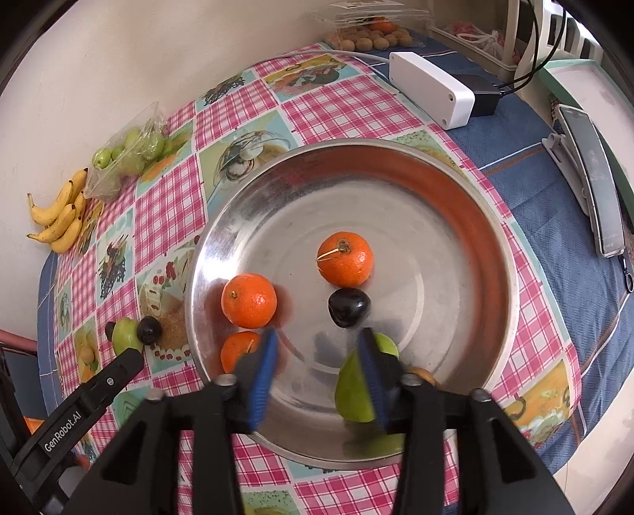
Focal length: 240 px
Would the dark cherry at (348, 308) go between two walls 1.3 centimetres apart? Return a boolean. False
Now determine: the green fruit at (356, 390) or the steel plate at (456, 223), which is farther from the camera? The steel plate.
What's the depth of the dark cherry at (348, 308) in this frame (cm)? ~14.4 centimetres.
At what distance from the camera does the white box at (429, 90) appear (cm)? ~17.1 centimetres.
